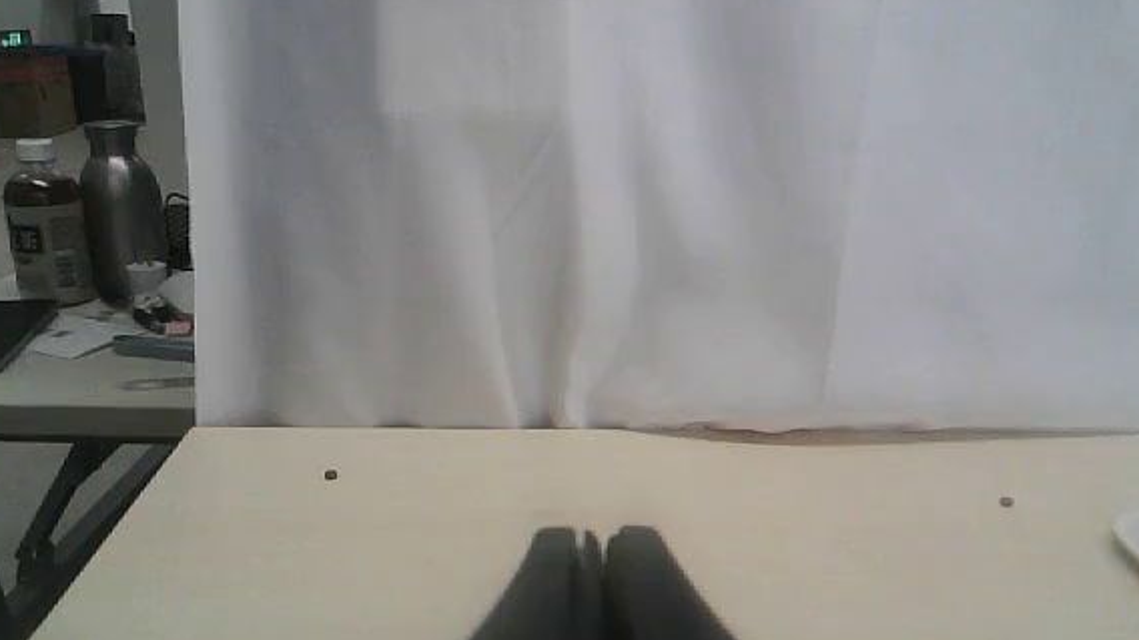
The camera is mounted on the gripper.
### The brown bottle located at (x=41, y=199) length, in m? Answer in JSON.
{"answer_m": 0.158}

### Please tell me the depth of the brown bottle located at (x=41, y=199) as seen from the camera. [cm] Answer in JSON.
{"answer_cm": 95.4}

